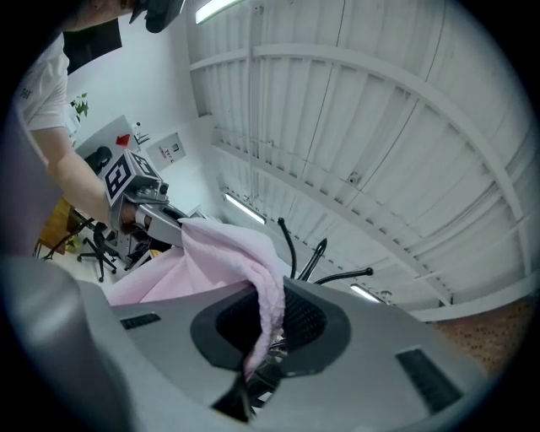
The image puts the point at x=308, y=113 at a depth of one hundred eight centimetres.
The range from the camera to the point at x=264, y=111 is one hundred thirty-five centimetres.
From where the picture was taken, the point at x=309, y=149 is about one hundred thirty-seven centimetres away.
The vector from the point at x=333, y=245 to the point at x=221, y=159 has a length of three hundred four centimetres.
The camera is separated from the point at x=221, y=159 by two hundred seventy-two centimetres.
